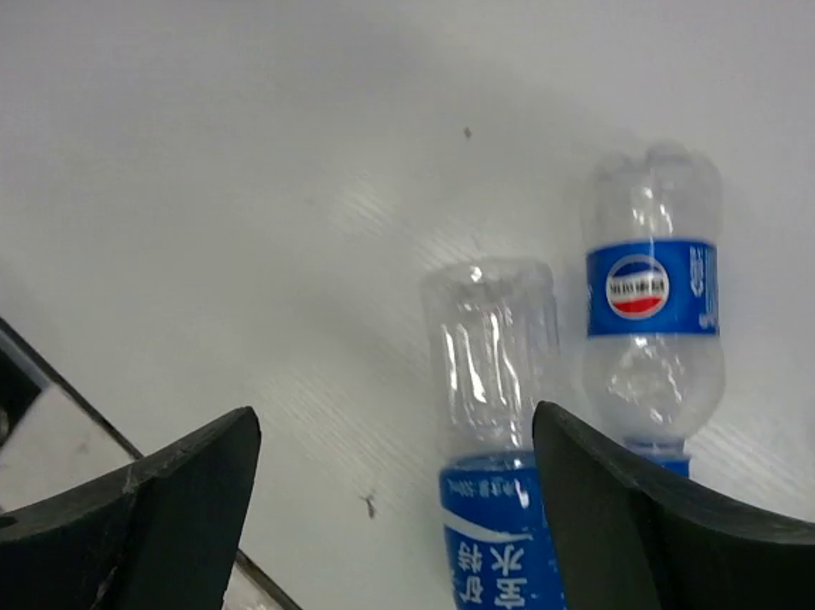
[request] Give the depth of the label near <649, 287> relative to the camera. (in centimeters)
[reply] 23.8 centimeters
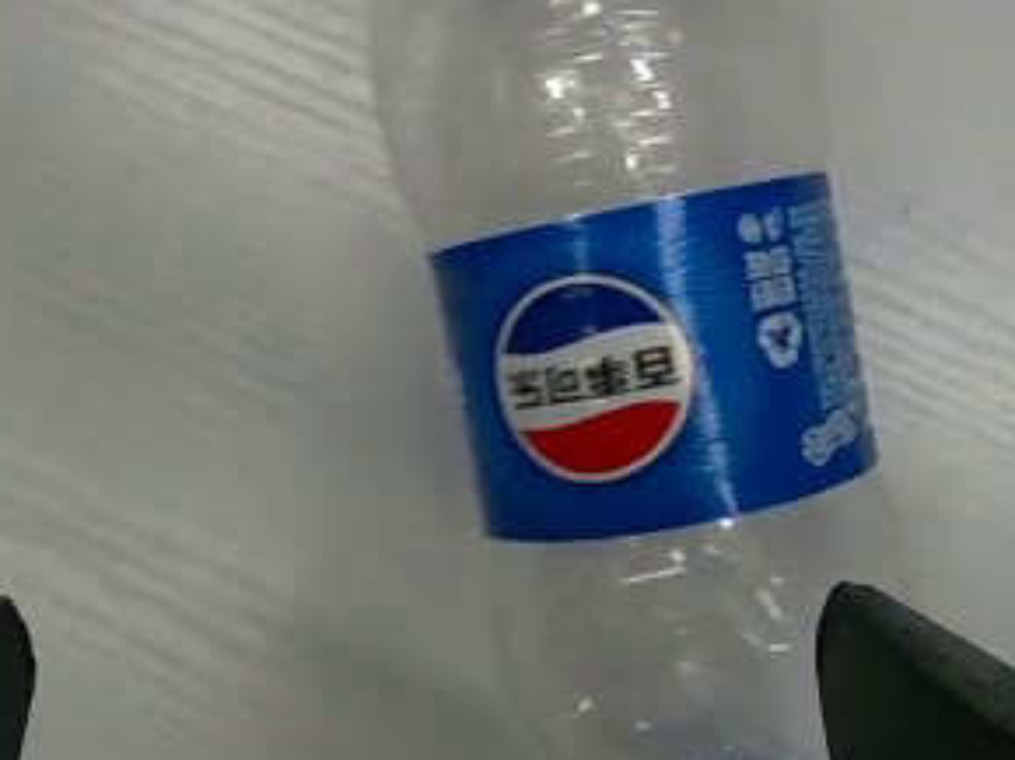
[request] Give the depth of the bottle near <589, 54> relative to the camera. (in centimeters)
[reply] 17.6 centimeters
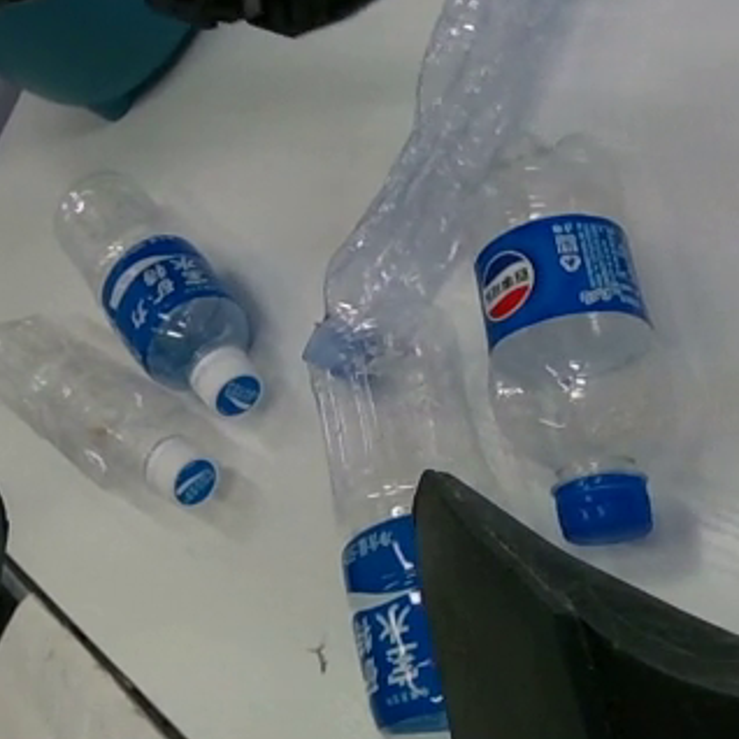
[request] Give the depth of the labelled bottle near <579, 377> relative to the camera. (in centimeters)
[reply] 31.1 centimeters
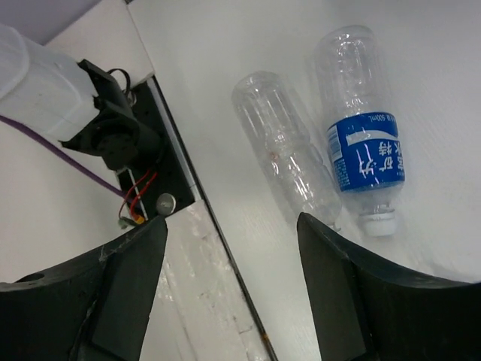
[request] Give the depth of the bottle near <364, 146> relative to the camera. (in centimeters)
[reply] 27.5 centimeters
